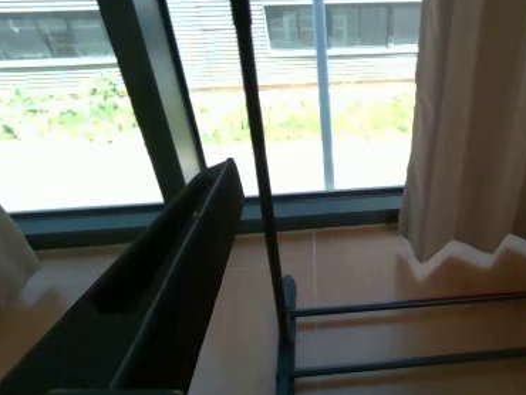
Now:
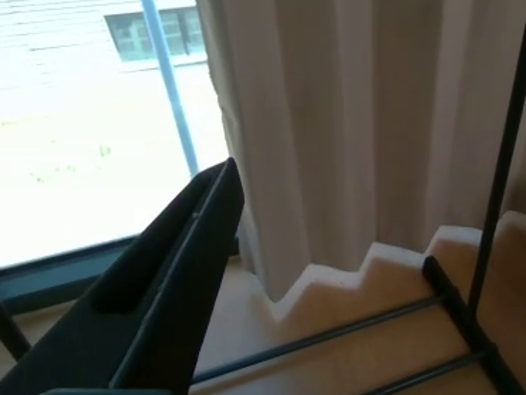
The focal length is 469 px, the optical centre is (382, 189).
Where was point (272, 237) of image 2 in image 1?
[433, 210]
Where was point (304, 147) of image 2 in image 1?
[476, 140]
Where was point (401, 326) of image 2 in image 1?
[525, 307]
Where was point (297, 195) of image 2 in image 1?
[459, 179]
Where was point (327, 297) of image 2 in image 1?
[461, 271]
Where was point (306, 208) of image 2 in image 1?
[462, 191]
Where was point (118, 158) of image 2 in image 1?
[321, 126]
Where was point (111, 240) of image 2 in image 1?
[297, 190]
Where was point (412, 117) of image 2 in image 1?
out of view
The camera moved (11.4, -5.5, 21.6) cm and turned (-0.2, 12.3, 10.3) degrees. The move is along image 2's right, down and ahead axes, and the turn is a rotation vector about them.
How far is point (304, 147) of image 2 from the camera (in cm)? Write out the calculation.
Same point in image 1: (476, 140)
Lens distortion: small
With the camera's turn undone = (476, 140) rotated by (0.2, -12.3, -10.3) degrees = (364, 132)
Disparity in x = 364 - 304 = 60 px
Pixels from centre = 364 - 382 = -18 px
Depth = (focal length * move right - pixels from centre * move ahead) / disparity = (469 * 11.4 - (-18) * 21.6) / 60 = (5346.6 - (-388.8)) / 60 = 5735.4 / 60 = 95.6 cm
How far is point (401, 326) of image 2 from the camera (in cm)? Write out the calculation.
Same point in image 1: (525, 307)
Lens distortion: small
With the camera's turn undone = (525, 307) rotated by (0.2, -12.3, -10.3) degrees = (438, 283)
Disparity in y = 283 - 326 = -43 px
Pixels from centre = 283 - 189 = 94 px
Depth = (focal length * move down - pixels from centre * move ahead) / disparity = (469 * (-5.5) - 94 * 21.6) / (-43) = (-2579.5 - 2030.4) / (-43) = -4609.9 / (-43) = 107.2 cm
